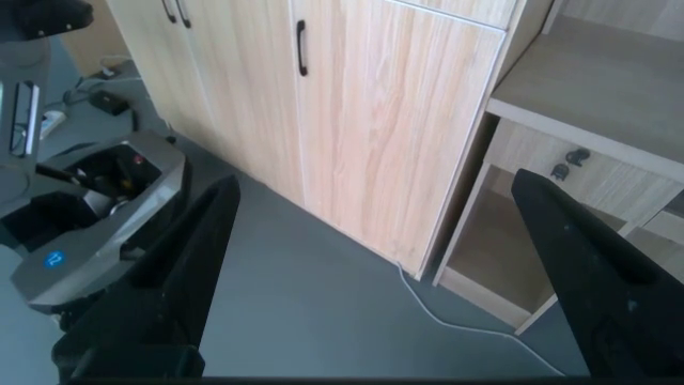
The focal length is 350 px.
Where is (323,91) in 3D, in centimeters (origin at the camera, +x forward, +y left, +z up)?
(81.2, 4.3, 24.5)

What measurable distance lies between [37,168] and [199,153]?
0.58 meters

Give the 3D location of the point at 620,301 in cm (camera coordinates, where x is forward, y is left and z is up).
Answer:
(8.0, -6.2, -2.3)

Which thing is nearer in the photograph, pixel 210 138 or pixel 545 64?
pixel 545 64

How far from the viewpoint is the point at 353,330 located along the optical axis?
3.331ft

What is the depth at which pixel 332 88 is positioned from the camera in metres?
0.79

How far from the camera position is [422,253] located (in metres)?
0.98

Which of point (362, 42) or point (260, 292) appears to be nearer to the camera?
point (362, 42)

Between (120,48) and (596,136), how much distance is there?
6.763 ft

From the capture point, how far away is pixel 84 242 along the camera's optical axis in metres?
0.95

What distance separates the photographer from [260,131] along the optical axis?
3.482 ft

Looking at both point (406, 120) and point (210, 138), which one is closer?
point (406, 120)

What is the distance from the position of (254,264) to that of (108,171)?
0.55 metres

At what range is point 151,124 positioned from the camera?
1.57 meters

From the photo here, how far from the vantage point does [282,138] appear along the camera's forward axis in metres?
1.02

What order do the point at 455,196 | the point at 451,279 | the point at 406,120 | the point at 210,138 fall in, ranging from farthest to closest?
the point at 210,138
the point at 451,279
the point at 455,196
the point at 406,120

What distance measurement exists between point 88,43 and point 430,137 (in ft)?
5.92

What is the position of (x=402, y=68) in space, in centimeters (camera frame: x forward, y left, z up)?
(66.4, -11.2, 24.3)

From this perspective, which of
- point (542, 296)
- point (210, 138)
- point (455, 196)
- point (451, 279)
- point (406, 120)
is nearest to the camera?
point (406, 120)

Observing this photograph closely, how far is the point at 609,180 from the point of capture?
591 mm

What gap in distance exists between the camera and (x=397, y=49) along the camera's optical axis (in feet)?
2.12

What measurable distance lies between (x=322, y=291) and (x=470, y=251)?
1.499ft

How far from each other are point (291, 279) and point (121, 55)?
154.8 cm
